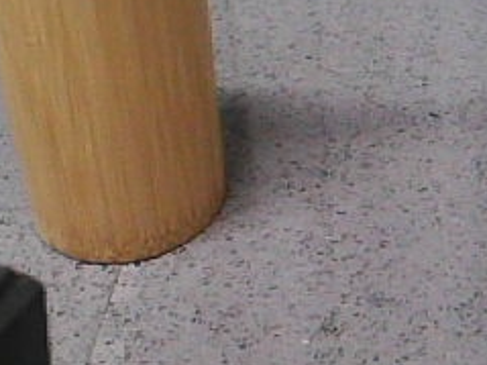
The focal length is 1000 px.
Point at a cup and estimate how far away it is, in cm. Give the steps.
Position in the image: (98, 17)
Edges: (3, 92), (211, 39)
Size in the image = sqrt((211 - 3)**2 + (92 - 39)**2) = 215 px
Real size ~ 7.6 cm
Distance = focal length * real size / size in the image = 1000 * 7.6 / 215 = 35.3 cm
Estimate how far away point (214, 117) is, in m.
0.40
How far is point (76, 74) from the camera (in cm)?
34.6
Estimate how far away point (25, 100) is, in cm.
36.0
